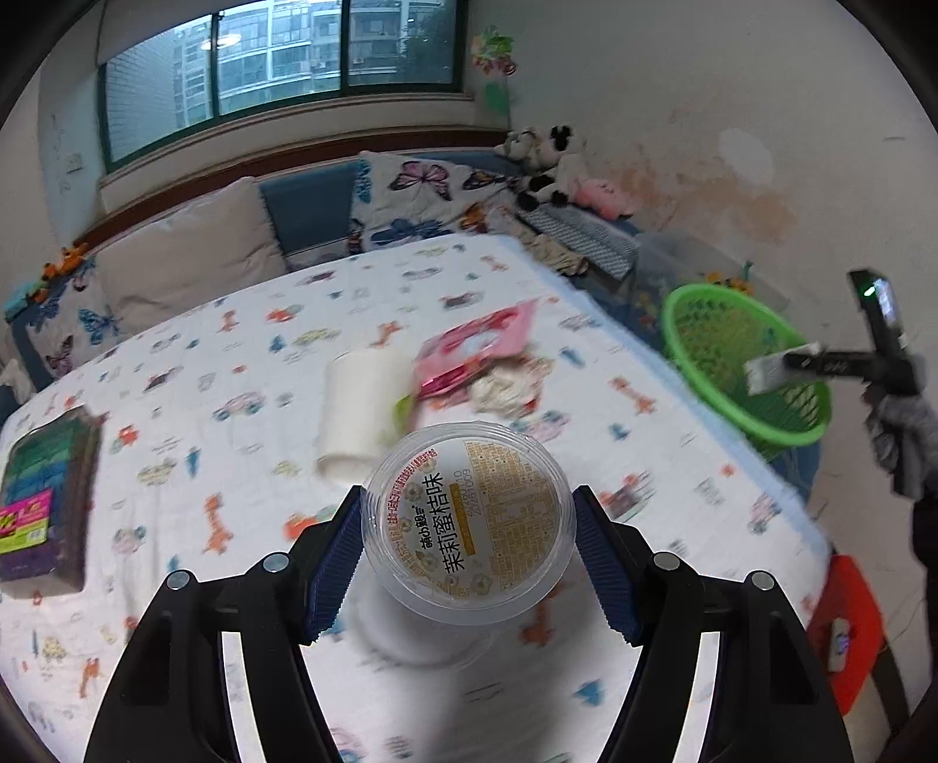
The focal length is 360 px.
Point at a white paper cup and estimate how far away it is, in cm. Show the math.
Location: (369, 385)
Endpoints: (322, 411), (409, 421)
Size in the image = sqrt((409 - 322)^2 + (421 - 411)^2) = 88 px
Real size: about 5.9 cm
Distance = focal length * real size / size in the image = 360 * 5.9 / 88 = 24.1 cm
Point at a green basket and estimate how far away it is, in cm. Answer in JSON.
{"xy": [714, 327], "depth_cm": 45.4}
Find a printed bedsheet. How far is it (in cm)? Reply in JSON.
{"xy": [210, 401], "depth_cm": 29.1}
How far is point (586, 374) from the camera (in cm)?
33.9
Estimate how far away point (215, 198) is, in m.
0.75
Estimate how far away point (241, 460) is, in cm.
25.0
